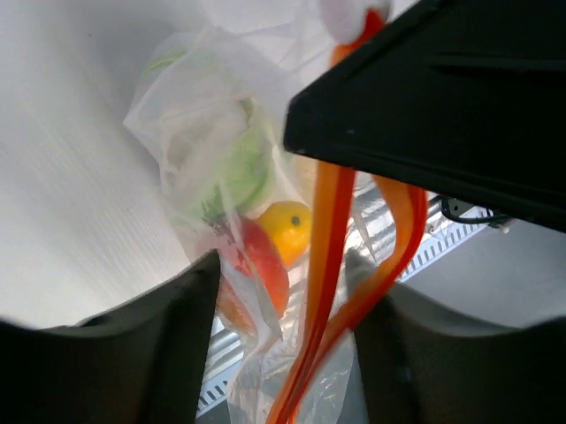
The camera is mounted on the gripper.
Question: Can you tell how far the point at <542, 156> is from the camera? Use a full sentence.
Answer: From the lens, the point at <542, 156> is about 61 mm away.

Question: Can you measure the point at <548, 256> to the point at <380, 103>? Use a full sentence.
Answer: A straight line from the point at <548, 256> to the point at <380, 103> would be 630 mm long.

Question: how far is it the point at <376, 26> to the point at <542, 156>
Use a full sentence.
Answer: The direct distance between the point at <376, 26> and the point at <542, 156> works out to 45 mm.

